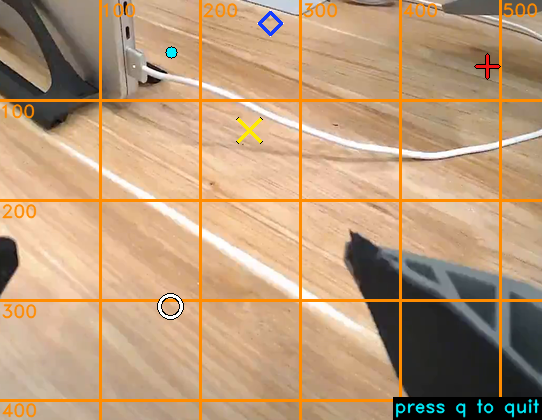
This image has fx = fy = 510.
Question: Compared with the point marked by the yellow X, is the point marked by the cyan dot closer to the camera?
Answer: No.

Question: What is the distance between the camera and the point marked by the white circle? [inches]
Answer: Around 8.3 in.

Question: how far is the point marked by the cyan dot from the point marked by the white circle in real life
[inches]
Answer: Around 9.2 in.

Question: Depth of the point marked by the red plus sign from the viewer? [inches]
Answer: Around 16.1 in.

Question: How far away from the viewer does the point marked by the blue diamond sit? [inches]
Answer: Around 17.2 in.

